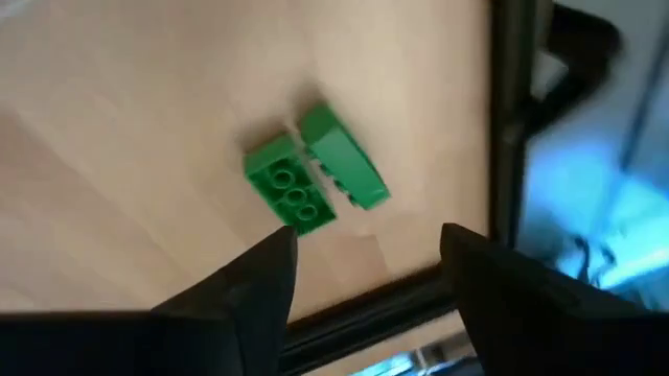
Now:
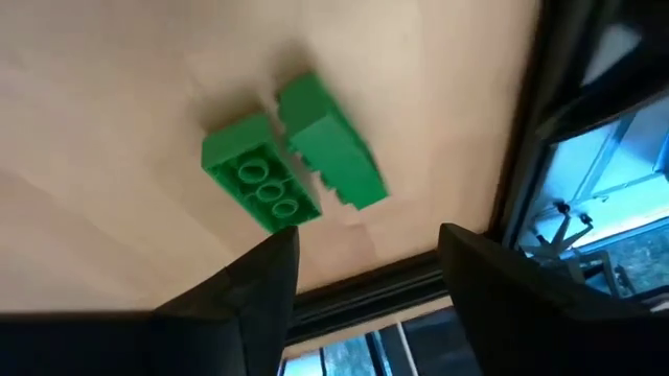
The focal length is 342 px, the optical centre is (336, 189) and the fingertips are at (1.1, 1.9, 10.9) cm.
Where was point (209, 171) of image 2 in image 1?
[249, 179]
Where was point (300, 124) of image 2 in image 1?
[315, 136]
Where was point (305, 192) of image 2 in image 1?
[323, 198]
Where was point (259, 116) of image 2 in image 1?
[285, 137]
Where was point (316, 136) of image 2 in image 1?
[329, 146]
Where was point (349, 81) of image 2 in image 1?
[352, 107]
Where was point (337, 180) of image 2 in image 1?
[348, 182]
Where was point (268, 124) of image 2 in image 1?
[292, 142]
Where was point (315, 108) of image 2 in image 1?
[325, 123]
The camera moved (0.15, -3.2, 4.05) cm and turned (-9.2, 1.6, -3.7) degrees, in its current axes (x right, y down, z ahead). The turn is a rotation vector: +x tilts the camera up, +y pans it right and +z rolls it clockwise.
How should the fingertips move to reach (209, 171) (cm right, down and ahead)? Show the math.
In image 1: (249, 179)
Lens distortion: small
Corrected for the turn = (249, 179) rotated by (9.2, -1.6, 3.7) degrees = (240, 117)
Shift in y = 117 - 171 = -54 px
Pixels from centre = 117 - 189 = -72 px
Depth = (focal length × move down - pixels from centre × move ahead) / shift = (342 × (-3.2) - (-72) × 4.05) / (-54) = (-1094.4 - (-291.6)) / (-54) = -802.8 / (-54) = 14.9 cm
Right of the camera = (x - centre x) × depth / focal length = (209 - 336) × 14.9 / 342 = -5.5 cm
Down from the camera = (y - centre y) × depth / focal length = (171 - 189) × 14.9 / 342 = -0.8 cm
From the fingertips = (right, down, depth) - fingertips = (-5.5, -0.8, 14.9) - (1.1, 1.9, 10.9) = (-6.6, -2.7, 4.0) cm
Would closing now pinch that exact spot? no
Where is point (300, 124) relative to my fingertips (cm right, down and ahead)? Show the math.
In image 1: (315, 136)
Lens distortion: small
Corrected for the turn = (315, 136) rotated by (9.2, -1.6, 3.7) degrees = (310, 76)
Shift in y = 76 - 124 = -48 px
Pixels from centre = 76 - 189 = -113 px
Depth = (focal length × move down - pixels from centre × move ahead) / shift = (342 × (-3.2) - (-113) × 4.05) / (-48) = (-1094.4 - (-457.65)) / (-48) = -636.75 / (-48) = 13.3 cm
Right of the camera = (x - centre x) × depth / focal length = (300 - 336) × 13.3 / 342 = -1.4 cm
Down from the camera = (y - centre y) × depth / focal length = (124 - 189) × 13.3 / 342 = -2.5 cm
From the fingertips = (right, down, depth) - fingertips = (-1.4, -2.5, 13.3) - (1.1, 1.9, 10.9) = (-2.5, -4.4, 2.4) cm
Would closing now pinch that exact spot? no
